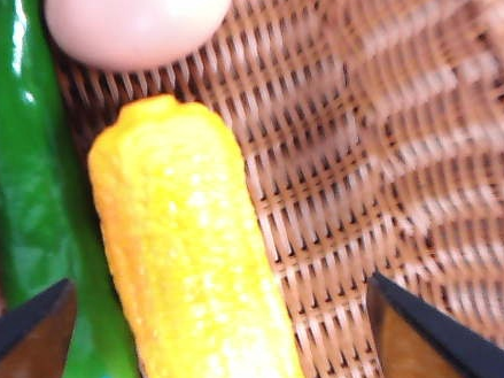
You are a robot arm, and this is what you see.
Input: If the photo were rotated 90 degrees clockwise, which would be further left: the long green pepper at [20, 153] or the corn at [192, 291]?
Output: The corn
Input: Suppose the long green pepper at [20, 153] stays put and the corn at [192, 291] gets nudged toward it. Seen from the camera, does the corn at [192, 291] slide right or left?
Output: Left
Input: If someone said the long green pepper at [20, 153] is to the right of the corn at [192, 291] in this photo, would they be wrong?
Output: Yes
